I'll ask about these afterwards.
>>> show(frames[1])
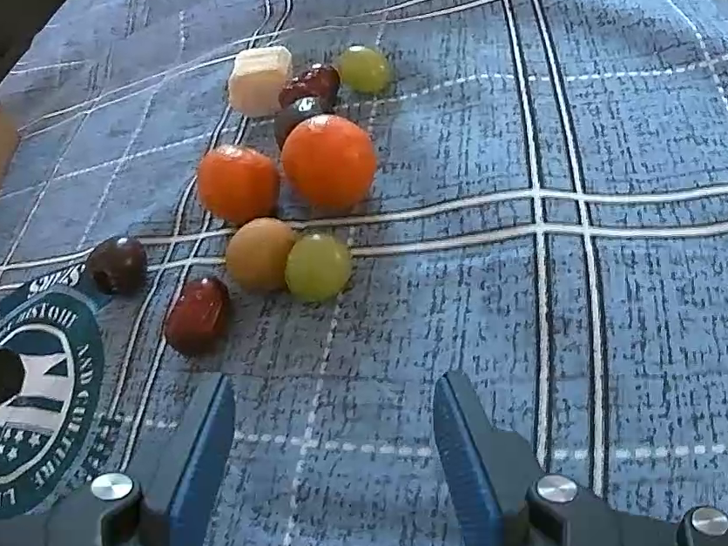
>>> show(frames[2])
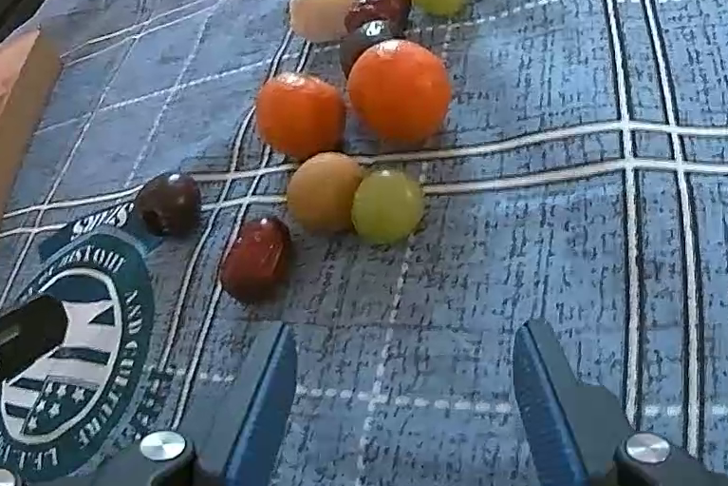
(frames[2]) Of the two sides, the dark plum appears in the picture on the left.
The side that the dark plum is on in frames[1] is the left.
